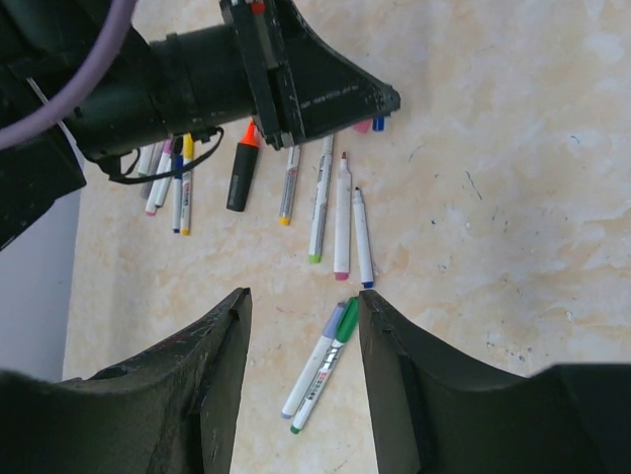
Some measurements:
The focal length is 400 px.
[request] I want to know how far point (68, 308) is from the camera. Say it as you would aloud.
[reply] seven hundred eighty-nine millimetres
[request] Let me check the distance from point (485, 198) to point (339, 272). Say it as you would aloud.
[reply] one hundred twenty-nine millimetres
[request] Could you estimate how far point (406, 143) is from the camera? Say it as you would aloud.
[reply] three hundred twenty millimetres
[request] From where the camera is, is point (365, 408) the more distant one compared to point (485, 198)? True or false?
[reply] true
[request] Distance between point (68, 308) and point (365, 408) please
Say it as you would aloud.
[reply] seven hundred fifteen millimetres
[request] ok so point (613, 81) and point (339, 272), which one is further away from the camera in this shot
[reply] point (339, 272)
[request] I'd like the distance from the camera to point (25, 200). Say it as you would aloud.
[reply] two hundred nine millimetres
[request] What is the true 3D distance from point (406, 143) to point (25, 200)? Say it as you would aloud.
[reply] two hundred fifty-nine millimetres
